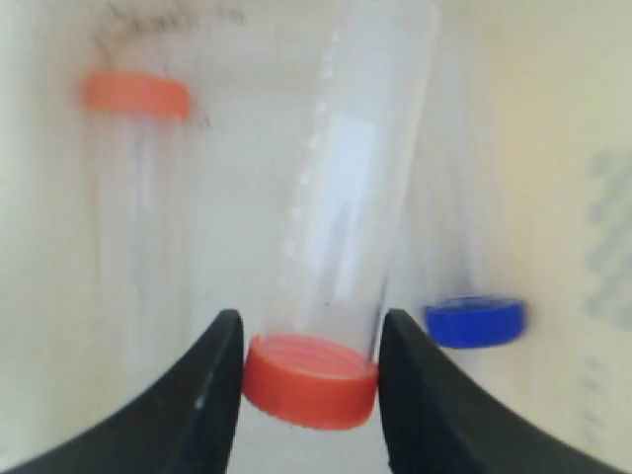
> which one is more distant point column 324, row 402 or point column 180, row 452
point column 324, row 402
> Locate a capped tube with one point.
column 351, row 189
